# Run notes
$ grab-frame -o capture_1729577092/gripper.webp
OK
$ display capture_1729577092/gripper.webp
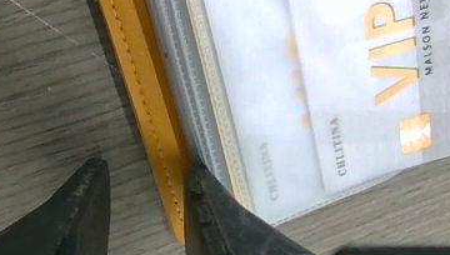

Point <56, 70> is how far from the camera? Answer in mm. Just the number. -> 135
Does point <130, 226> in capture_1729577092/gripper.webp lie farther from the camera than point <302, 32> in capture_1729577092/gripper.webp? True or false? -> true
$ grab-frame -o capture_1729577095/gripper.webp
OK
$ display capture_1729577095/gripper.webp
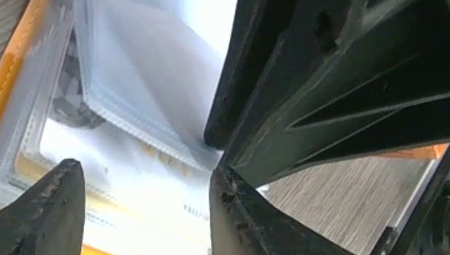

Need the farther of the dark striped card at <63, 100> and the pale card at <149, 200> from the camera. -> pale card
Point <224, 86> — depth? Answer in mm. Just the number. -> 163
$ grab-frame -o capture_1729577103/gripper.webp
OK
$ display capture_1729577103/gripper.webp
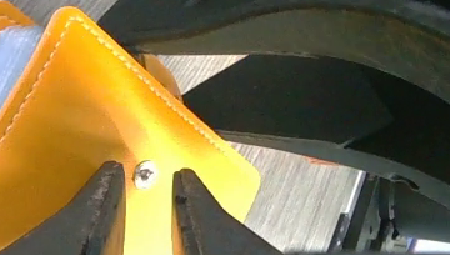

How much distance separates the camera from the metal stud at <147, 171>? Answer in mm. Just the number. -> 156
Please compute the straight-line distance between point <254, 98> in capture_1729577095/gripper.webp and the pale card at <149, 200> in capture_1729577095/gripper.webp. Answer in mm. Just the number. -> 56
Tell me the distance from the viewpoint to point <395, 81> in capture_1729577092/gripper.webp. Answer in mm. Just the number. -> 145
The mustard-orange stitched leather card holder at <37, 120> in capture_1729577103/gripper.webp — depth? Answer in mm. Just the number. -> 124
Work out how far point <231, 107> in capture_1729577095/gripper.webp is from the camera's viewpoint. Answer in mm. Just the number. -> 165
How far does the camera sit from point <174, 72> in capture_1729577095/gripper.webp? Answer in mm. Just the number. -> 190
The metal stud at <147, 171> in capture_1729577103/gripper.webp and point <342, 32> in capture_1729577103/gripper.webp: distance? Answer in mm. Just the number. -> 74
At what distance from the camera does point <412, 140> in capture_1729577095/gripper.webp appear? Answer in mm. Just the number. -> 159
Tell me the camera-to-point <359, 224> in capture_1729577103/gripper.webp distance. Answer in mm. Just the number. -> 399
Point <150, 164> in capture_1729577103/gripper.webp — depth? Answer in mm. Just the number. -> 155
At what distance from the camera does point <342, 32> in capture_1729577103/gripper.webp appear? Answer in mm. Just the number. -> 106
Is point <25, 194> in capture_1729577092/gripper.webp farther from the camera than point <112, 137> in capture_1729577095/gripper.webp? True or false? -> false
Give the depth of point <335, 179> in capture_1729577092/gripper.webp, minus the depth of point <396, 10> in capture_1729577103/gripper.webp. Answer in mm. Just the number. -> 61
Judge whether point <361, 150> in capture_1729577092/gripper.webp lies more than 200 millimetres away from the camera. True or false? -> false
